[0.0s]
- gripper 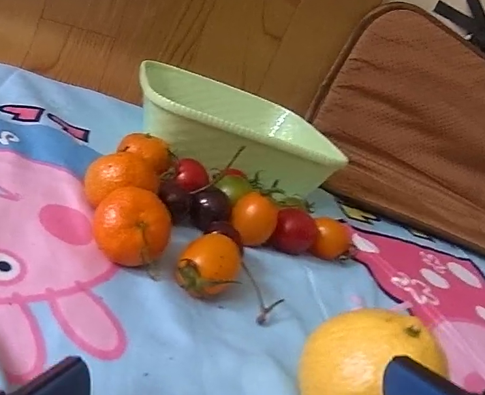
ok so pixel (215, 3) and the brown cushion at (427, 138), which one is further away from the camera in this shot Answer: brown cushion at (427, 138)
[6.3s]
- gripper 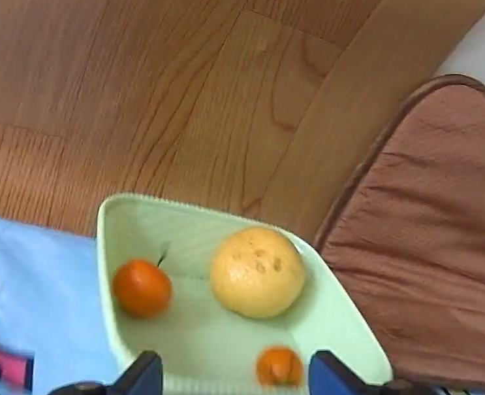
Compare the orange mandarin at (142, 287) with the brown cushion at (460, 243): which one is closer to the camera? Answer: orange mandarin
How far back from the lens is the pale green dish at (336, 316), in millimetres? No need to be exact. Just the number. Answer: 331
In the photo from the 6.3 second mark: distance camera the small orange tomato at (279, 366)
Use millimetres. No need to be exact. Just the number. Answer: 296
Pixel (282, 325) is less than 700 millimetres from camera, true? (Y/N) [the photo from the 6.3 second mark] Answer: Y
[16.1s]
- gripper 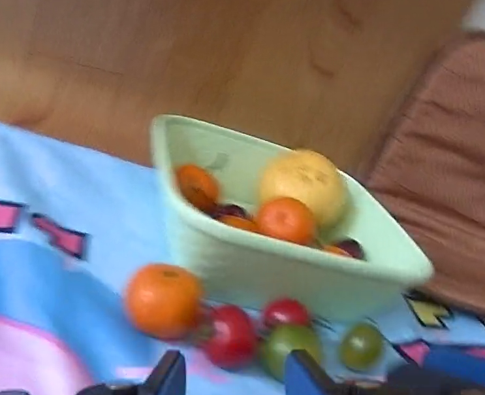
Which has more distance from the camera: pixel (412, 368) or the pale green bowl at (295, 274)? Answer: pale green bowl at (295, 274)
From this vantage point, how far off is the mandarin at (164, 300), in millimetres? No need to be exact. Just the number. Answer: 210
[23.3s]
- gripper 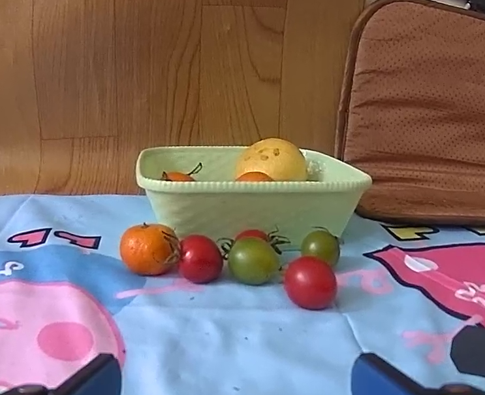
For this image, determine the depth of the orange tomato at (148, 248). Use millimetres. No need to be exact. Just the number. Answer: 292
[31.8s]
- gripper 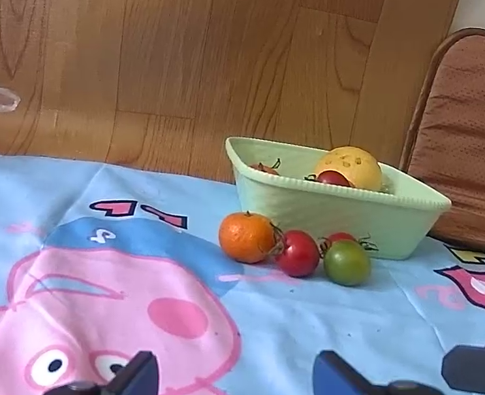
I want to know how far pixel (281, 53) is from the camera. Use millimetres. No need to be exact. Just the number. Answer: 512
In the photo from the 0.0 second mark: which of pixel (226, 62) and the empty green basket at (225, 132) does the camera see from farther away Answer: pixel (226, 62)
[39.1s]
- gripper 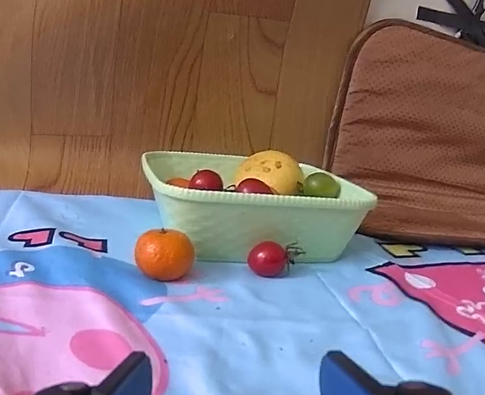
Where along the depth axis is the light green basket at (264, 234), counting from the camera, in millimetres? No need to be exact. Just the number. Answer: 337
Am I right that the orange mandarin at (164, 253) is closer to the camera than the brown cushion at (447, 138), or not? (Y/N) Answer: Y
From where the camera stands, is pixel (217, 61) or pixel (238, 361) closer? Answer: pixel (238, 361)
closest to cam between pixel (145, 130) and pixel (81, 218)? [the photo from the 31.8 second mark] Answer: pixel (81, 218)
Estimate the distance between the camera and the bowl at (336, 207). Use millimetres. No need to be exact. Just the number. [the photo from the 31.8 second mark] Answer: 336
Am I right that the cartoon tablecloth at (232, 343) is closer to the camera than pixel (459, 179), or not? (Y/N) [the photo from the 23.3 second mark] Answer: Y
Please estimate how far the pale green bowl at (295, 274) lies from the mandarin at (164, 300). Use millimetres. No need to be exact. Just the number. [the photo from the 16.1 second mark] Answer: 73
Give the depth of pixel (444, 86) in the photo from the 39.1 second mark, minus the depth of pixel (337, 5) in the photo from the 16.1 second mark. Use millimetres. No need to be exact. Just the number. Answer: 162
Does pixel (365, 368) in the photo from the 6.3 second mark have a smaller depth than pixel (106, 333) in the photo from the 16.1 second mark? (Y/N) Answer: N
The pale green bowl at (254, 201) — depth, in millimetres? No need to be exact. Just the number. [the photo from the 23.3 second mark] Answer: 325
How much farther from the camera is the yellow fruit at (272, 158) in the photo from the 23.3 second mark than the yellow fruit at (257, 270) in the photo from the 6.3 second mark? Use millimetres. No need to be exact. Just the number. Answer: 105
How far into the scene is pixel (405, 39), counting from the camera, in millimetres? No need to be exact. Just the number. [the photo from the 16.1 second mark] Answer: 415
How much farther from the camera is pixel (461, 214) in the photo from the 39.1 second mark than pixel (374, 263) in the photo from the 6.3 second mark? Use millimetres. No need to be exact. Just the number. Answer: 97
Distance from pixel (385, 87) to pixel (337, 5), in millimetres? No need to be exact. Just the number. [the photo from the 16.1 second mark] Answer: 96
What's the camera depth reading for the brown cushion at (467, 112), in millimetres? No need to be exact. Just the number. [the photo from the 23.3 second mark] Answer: 539
